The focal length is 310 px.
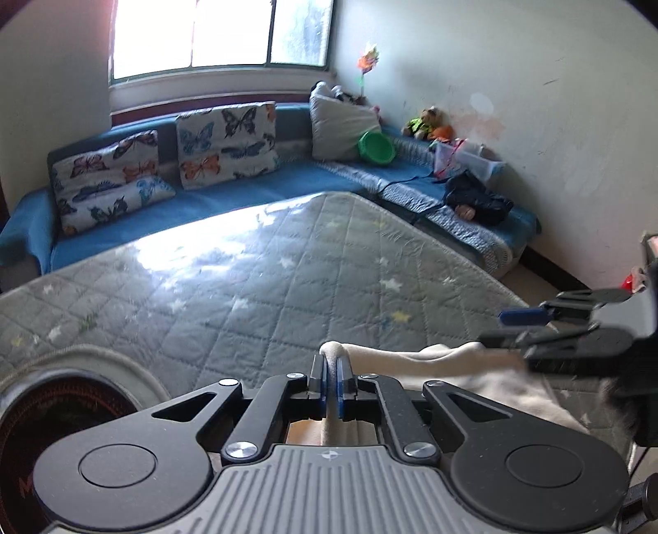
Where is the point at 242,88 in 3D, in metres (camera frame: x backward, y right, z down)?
(-2.056, -0.759, -1.682)

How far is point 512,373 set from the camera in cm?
23.9

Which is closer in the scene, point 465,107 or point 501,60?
point 501,60

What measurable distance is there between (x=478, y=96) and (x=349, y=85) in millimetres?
1318

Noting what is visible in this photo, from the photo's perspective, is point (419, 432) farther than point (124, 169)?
No

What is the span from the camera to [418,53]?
5.876 feet

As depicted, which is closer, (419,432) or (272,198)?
(419,432)

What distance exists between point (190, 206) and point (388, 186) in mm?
1063

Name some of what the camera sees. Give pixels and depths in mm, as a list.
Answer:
- green bowl [376, 148]: 1912 mm
- grey quilted mattress [255, 279]: 376 mm
- cream garment [461, 370]: 241 mm
- blue corner sofa [230, 193]: 1386 mm

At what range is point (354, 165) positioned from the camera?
188.0cm

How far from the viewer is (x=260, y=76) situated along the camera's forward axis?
6.867 feet

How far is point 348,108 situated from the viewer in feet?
6.242

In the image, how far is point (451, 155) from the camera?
1.713 meters

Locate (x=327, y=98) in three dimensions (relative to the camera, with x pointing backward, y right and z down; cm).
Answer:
(-182.4, -3.6, -133.3)

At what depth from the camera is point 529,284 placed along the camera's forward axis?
1.652m

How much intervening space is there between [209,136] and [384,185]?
102.6cm

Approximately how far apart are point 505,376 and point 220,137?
1.727 metres

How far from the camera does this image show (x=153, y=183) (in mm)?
1266
